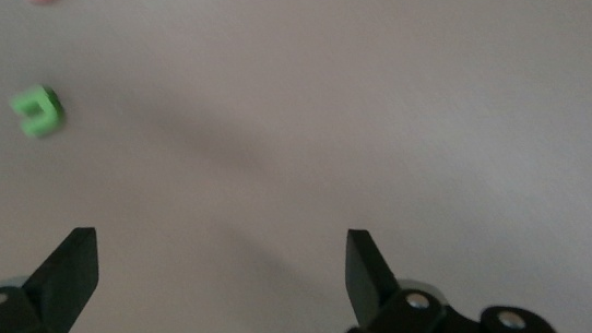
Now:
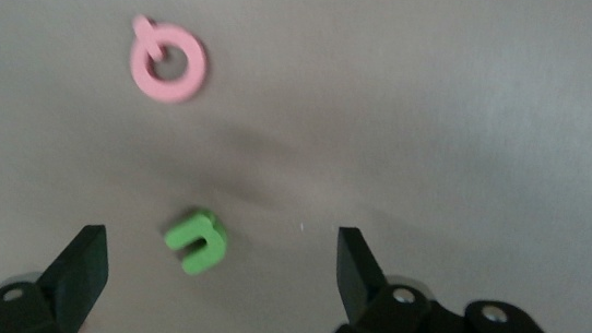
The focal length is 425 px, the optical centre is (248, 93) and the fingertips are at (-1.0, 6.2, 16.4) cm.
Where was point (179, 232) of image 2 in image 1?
[21, 97]
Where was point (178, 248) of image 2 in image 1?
[19, 110]
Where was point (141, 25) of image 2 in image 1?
out of view
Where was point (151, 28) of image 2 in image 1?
out of view
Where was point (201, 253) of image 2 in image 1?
[35, 116]
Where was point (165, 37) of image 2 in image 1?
out of view
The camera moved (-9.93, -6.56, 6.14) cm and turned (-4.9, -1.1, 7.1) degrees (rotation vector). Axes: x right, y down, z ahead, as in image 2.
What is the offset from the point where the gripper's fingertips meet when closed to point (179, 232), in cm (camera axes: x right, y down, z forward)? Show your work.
Match in image 1: (21, 97)
Lens distortion: small
With the camera's turn undone = (21, 97) rotated by (4.9, 1.1, -7.1) degrees = (31, 88)
Shift in x = 31 - 179 = -148 px
Pixels from centre = 31 - 248 = -217 px
Depth = (focal length * move right - pixels from centre * move ahead) / shift = (425 * (-9.93) - (-217) * 6.14) / (-148) = (-4220.25 - (-1332.38)) / (-148) = -2887.87 / (-148) = 19.5 cm
Right of the camera = (x - centre x) * depth / focal length = (179 - 248) * 19.5 / 425 = -3.2 cm
Down from the camera = (y - centre y) * depth / focal length = (232 - 93) * 19.5 / 425 = 6.4 cm
From the fingertips = (right, down, depth) - fingertips = (-3.2, 6.4, 19.5) - (-1.0, 6.2, 16.4) = (-2.2, 0.2, 3.1) cm
Would the fingertips close on that exact spot? no
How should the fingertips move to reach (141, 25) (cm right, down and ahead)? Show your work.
Match in image 1: out of view, so can't triangulate
Estimated depth: about 18.1 cm
Right of the camera = (x - centre x) * depth / focal length = (141 - 248) * 18.1 / 425 = -4.6 cm
Down from the camera = (y - centre y) * depth / focal length = (25 - 93) * 18.1 / 425 = -2.9 cm
From the fingertips = (right, down, depth) - fingertips = (-4.6, -2.9, 18.1) - (-1.0, 6.2, 16.4) = (-3.6, -9.1, 1.7) cm
Would the fingertips close on that exact spot? no
